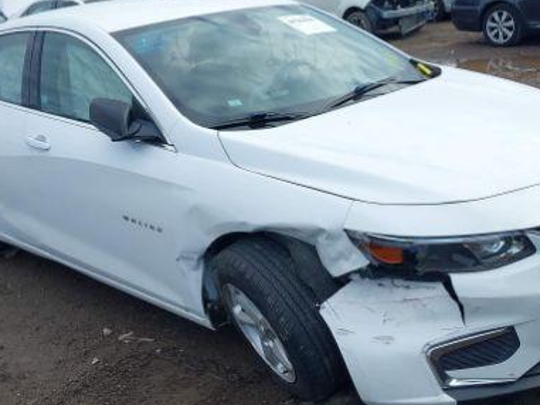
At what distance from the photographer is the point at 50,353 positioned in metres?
4.20

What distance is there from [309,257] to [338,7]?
1155 centimetres

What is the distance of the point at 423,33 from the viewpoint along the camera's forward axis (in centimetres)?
1470

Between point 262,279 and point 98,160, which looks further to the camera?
point 98,160

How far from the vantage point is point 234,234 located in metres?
3.32

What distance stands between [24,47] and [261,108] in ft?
5.84

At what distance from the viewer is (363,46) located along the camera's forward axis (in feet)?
14.7

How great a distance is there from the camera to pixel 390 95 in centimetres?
383

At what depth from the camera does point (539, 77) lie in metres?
9.62

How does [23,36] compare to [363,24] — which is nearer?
[23,36]

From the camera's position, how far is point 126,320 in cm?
442

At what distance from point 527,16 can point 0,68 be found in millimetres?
8864

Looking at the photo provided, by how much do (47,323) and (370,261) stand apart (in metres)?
2.46

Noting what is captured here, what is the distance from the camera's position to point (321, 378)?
3.08 metres

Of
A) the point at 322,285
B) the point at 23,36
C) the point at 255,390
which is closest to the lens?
the point at 322,285

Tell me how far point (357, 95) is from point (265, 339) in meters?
1.31

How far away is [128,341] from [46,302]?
3.02ft

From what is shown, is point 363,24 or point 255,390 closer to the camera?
point 255,390

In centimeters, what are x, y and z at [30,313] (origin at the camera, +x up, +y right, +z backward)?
(-68, -145, -472)

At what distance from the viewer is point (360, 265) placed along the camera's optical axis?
112 inches

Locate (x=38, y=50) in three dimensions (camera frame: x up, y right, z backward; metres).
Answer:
(0.86, -1.31, -4.49)

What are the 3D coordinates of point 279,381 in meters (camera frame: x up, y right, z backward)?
(-0.78, 0.04, -3.35)

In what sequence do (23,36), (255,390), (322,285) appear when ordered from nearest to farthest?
(322,285)
(255,390)
(23,36)
